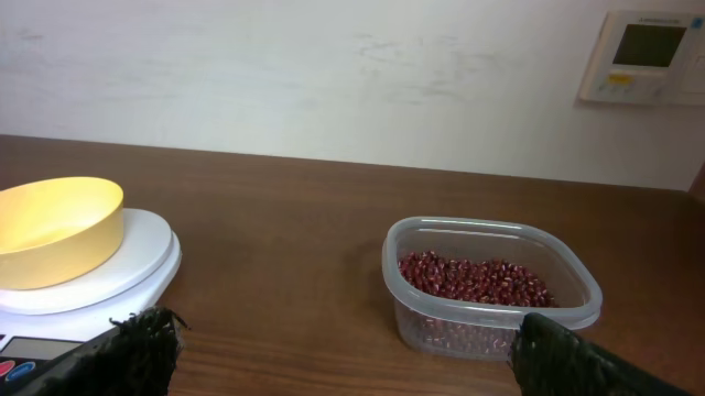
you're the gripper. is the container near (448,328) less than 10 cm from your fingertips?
No
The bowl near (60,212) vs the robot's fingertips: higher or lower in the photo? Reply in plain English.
In the photo, the bowl near (60,212) appears higher than the robot's fingertips.
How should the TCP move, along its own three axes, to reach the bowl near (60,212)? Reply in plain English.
In the end effector's own frame, reaching the bowl near (60,212) takes a move of 27.9 cm left, 8.4 cm down and 22.9 cm forward.
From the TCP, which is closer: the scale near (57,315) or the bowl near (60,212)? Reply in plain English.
Between the scale near (57,315) and the bowl near (60,212), the end effector is closest to the scale.
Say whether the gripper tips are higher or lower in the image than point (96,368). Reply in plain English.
In the image, the gripper tips appear higher than point (96,368).
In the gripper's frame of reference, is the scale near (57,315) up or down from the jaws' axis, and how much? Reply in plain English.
For the arm to point straight at the scale near (57,315), its up/down shift in the tool frame is 12.5 cm down.
